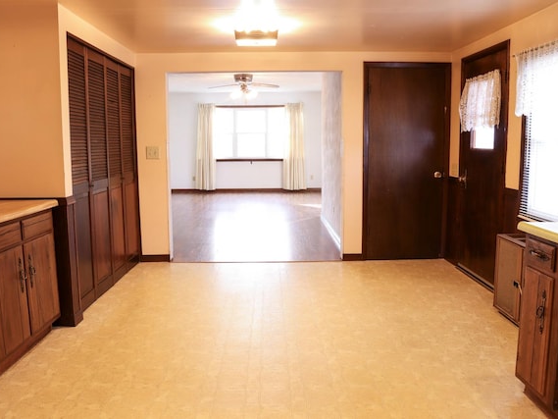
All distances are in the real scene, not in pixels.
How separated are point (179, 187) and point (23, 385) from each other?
9.68 meters

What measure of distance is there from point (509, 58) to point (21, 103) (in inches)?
143

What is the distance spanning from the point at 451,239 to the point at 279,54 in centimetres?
262

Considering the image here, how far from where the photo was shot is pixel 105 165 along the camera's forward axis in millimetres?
4393

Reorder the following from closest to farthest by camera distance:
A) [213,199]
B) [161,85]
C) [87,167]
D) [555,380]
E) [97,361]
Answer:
[555,380]
[97,361]
[87,167]
[161,85]
[213,199]

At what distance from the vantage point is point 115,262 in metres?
4.63

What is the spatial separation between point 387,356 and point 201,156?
9417 millimetres

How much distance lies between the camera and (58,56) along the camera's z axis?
3382 millimetres

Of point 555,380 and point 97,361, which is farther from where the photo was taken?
point 97,361

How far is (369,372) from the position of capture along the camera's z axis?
2861 mm

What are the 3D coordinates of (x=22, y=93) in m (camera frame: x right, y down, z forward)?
(-1.71, -0.77, 3.40)

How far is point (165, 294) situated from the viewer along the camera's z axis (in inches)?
170

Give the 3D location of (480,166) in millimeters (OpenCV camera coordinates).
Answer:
(1820, -391, 4679)

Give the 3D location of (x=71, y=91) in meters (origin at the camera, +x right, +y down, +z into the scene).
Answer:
(-1.47, -0.83, 3.62)

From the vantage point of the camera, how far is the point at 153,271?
512cm

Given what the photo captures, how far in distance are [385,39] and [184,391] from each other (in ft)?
11.7

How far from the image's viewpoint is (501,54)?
4.24 metres

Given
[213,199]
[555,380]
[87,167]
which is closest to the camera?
[555,380]

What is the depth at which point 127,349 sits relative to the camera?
318cm

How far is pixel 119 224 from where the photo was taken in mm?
4760

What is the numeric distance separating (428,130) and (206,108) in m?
7.39

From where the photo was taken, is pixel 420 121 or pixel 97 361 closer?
pixel 97 361

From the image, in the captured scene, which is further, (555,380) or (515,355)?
(515,355)
